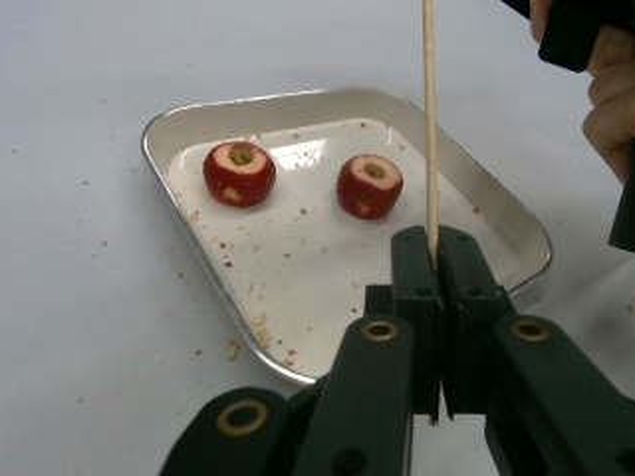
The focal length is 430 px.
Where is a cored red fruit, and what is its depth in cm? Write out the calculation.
Pixel: (241, 171)
Endpoints: (205, 174), (274, 174)
Apparent size = 274 - 205 = 69 px
Physical size ~ 2.8 cm
Depth = focal length * physical size / apparent size = 430 * 2.8 / 69 = 17.4 cm
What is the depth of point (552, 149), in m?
0.311
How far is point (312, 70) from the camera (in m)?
0.290
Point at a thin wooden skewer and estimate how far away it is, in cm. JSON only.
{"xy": [433, 235], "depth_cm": 9.4}
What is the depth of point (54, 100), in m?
0.203
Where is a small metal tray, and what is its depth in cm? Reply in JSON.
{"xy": [292, 254], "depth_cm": 17.6}
